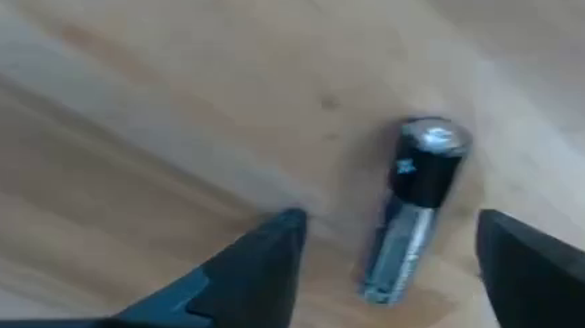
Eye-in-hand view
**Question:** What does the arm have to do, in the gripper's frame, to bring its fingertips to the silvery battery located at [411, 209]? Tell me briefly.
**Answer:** Looks like 0.2 cm right, 1.1 cm up and 1.1 cm back.

